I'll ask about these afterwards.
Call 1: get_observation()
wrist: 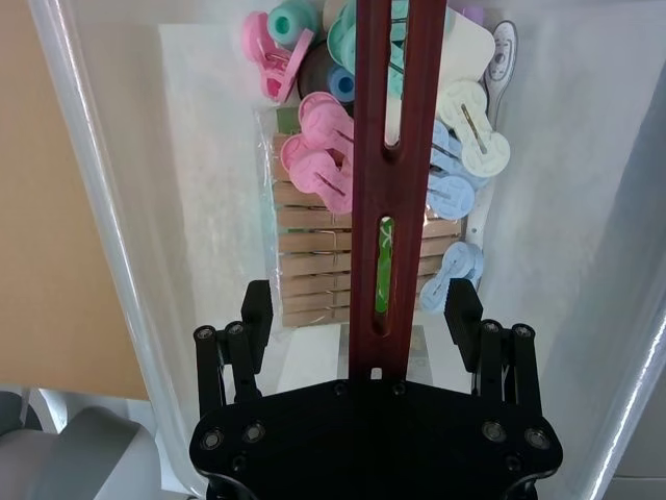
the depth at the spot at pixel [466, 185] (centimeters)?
23.0 centimetres
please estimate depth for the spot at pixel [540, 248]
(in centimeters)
26.8 centimetres
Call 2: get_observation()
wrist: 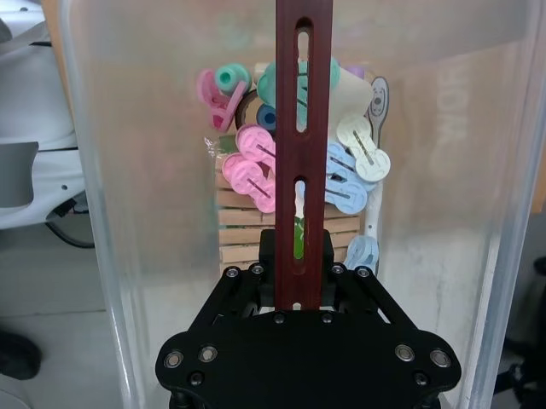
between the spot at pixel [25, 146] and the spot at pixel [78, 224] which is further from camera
The spot at pixel [78, 224]
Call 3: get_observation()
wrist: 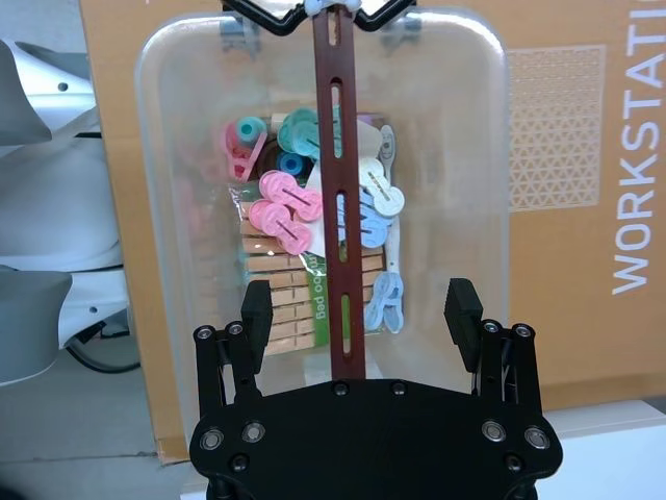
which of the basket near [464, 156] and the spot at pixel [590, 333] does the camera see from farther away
The spot at pixel [590, 333]
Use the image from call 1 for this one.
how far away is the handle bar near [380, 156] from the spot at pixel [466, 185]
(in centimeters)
13.0 centimetres
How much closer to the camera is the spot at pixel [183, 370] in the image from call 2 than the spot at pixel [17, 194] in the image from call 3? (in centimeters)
35.5 centimetres
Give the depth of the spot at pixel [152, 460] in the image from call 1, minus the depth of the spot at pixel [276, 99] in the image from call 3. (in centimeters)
21.6 centimetres
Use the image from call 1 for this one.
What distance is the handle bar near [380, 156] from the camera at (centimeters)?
11.6 centimetres
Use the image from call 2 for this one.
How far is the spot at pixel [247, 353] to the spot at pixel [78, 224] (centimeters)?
100.0 centimetres
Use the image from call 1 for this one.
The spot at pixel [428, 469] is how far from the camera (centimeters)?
10.3 centimetres
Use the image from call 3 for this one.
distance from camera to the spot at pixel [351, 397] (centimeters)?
12.1 centimetres
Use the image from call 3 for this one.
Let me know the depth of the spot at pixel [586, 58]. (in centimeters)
37.8 centimetres
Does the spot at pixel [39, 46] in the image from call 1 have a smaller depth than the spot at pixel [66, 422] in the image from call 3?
Yes
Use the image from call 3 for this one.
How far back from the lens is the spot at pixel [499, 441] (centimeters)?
10.7 centimetres
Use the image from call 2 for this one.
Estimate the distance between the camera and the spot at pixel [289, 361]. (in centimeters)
10.8 centimetres
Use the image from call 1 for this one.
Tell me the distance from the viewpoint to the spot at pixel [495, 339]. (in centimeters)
14.6 centimetres
